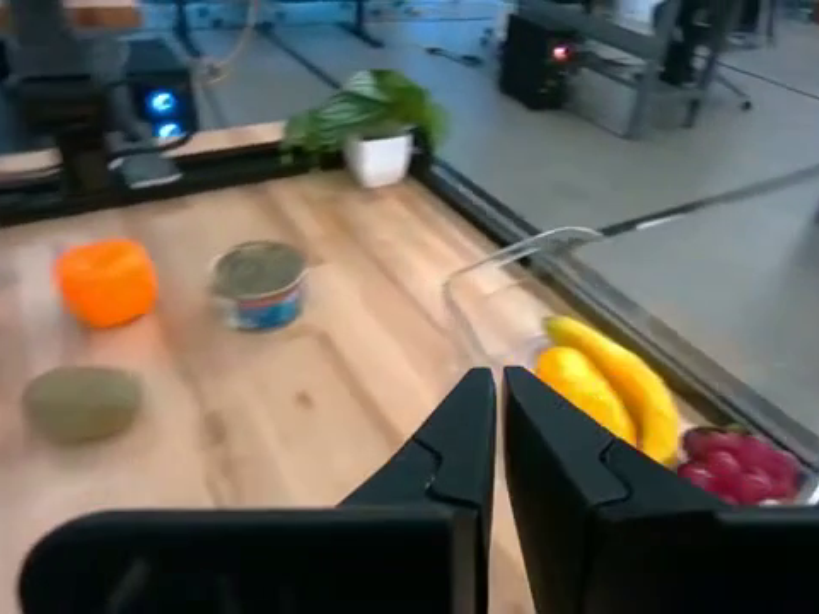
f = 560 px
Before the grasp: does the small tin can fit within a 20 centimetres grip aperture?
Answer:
Yes.
